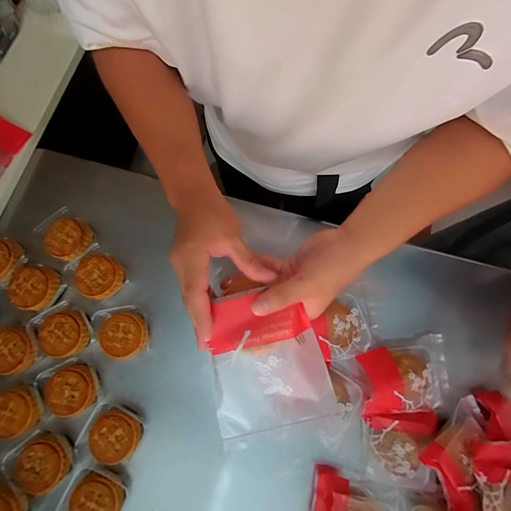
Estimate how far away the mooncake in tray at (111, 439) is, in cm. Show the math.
Opposite edges: (114, 406), (114, 466)
True size ≈ 8.6 cm
Size in pixels = 466 - 406 = 60 px
Focal length ≈ 280 px
Distance = focal length × true size / size in pixels = 280 × 8.6 / 60 = 40.1 cm
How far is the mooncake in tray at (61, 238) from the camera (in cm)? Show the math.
Opposite edges: (45, 255), (86, 221)
True size ≈ 8.7 cm
Size in pixels = √((86 - 45)² + (255 - 221)²) = 53 px
Distance = focal length × true size / size in pixels = 280 × 8.7 / 53 = 46.0 cm
